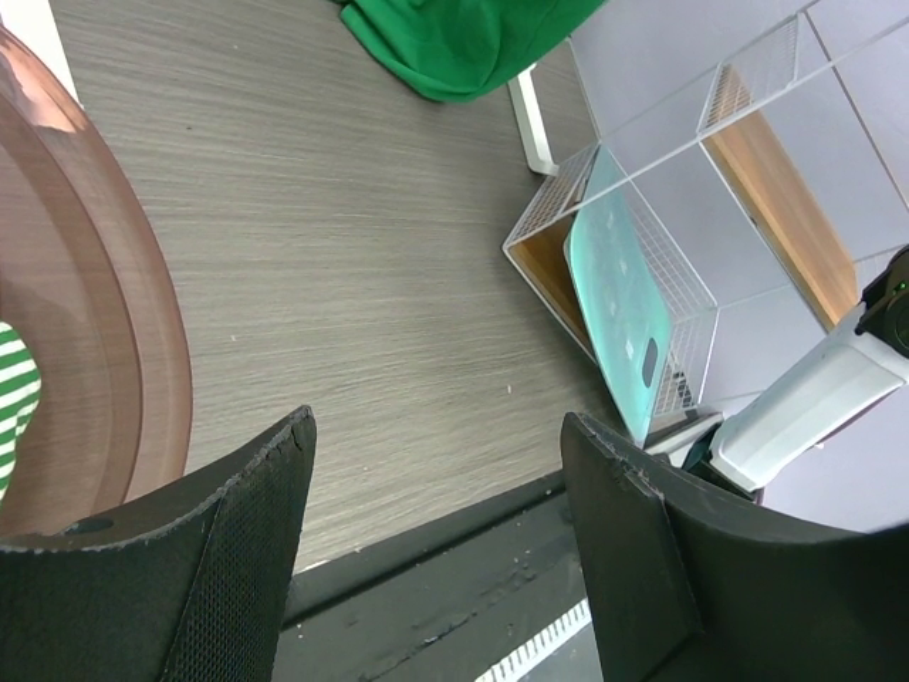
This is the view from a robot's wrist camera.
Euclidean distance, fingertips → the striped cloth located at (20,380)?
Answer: About 205 mm
